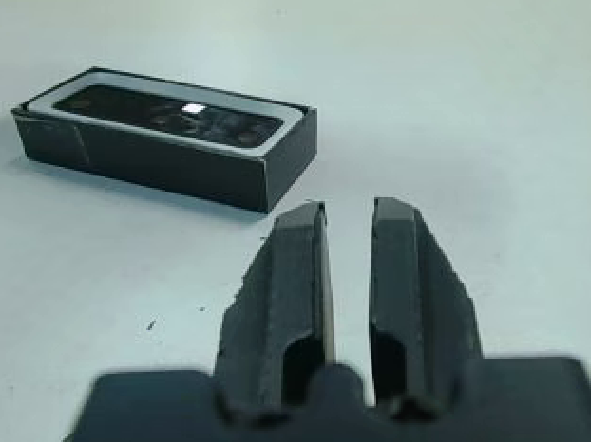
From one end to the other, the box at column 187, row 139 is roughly 11.7 cm.
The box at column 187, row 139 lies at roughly 20.9 cm from the camera.
